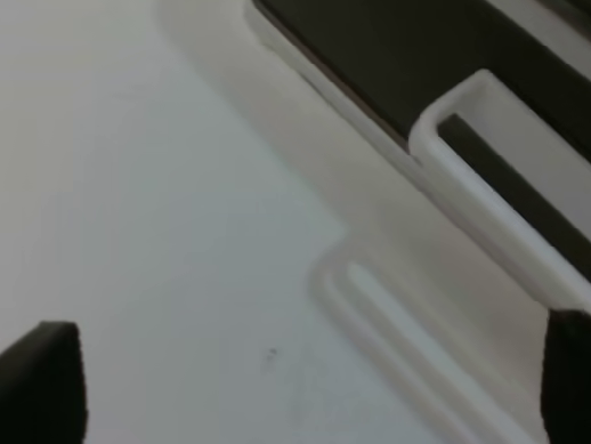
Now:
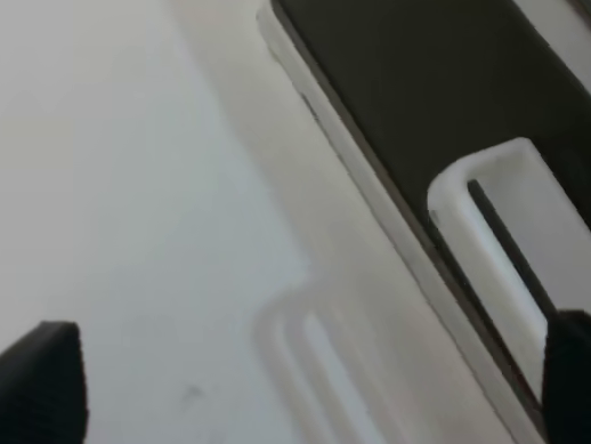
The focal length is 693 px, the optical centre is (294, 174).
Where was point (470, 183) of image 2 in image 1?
[447, 121]
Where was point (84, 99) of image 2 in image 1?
[118, 138]
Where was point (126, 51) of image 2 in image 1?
[140, 85]
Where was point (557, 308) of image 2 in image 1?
[554, 206]
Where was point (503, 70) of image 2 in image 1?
[448, 16]
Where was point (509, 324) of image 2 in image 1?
[500, 236]
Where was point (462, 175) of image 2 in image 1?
[431, 120]
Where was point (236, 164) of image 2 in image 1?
[258, 154]
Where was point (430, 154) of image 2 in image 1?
[418, 99]
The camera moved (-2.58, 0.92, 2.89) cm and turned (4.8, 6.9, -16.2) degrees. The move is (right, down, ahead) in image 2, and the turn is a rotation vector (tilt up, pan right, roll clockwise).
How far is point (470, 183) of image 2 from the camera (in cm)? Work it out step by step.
Same point in image 1: (447, 121)
Lens distortion: small
Corrected for the turn = (447, 121) rotated by (-4.8, -6.9, 16.2) degrees = (363, 211)
Disparity in x = 363 − 470 = -107 px
Pixels from centre = 363 − 294 = 69 px
Depth = (focal length × move right − pixels from centre × move ahead) / disparity = (693 × (-2.58) − 69 × 2.89) / (-107) = (-1787.94 − 199.41) / (-107) = -1987.35 / (-107) = 18.6 cm
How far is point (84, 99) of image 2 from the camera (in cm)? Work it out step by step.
Same point in image 1: (118, 138)
Lens distortion: small
Corrected for the turn = (118, 138) rotated by (-4.8, -6.9, 16.2) degrees = (38, 134)
Disparity in x = 38 − 84 = -46 px
Pixels from centre = 38 − 294 = -256 px
Depth = (focal length × move right − pixels from centre × move ahead) / disparity = (693 × (-2.58) − (-256) × 2.89) / (-46) = (-1787.94 − (-739.84)) / (-46) = -1048.1 / (-46) = 22.8 cm
